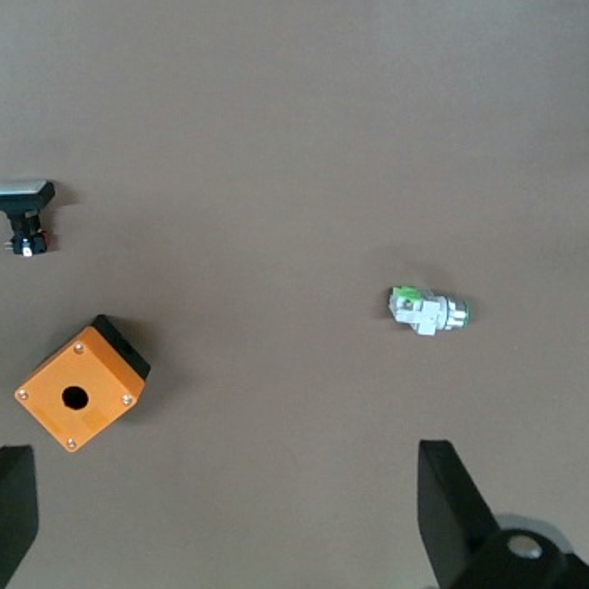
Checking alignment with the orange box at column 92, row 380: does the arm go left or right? left
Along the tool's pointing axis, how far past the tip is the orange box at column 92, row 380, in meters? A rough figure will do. 0.35 meters
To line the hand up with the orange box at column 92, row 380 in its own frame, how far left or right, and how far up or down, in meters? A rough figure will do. 0.14 meters to the left, 0.11 meters down
